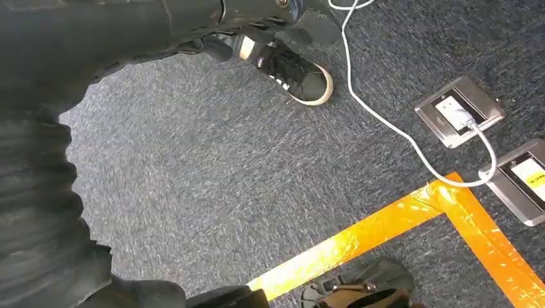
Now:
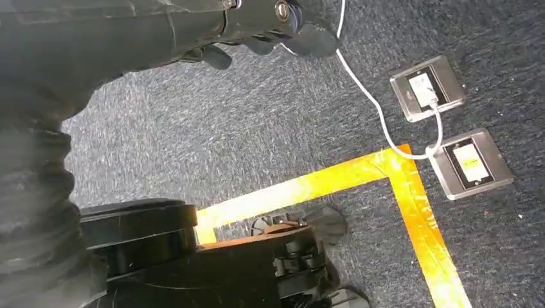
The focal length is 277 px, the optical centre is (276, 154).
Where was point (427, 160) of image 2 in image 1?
[484, 185]
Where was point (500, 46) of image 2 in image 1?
[522, 54]
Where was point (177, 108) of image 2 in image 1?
[198, 181]
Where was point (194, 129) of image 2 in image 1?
[219, 199]
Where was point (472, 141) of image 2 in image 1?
[529, 155]
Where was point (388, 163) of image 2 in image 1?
[439, 197]
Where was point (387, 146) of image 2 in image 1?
[433, 178]
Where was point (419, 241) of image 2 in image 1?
[509, 284]
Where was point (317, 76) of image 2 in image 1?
[337, 121]
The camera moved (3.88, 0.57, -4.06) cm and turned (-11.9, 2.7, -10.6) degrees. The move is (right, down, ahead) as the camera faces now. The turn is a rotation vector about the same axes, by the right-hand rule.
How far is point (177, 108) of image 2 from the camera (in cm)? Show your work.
In image 1: (198, 181)
Lens distortion: small
Without the rotation = (198, 181) rotated by (11.9, -2.7, 10.6) degrees = (185, 107)
Disparity in x = 185 − 177 = 8 px, too small to triangulate
Depth ≈ 86.3 cm
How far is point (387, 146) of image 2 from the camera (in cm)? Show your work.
In image 1: (433, 178)
Lens distortion: small
Without the rotation = (433, 178) rotated by (11.9, -2.7, 10.6) degrees = (414, 147)
Disparity in x = 414 − 387 = 27 px
Pixels from centre = 414 − 276 = 138 px
Depth = (focal length × move right − pixels from centre × move ahead) / disparity = (277 × 3.88 − 138 × (-4.06)) / 27 = (1074.76 − (-560.28)) / 27 = 1635.04 / 27 = 60.6 cm
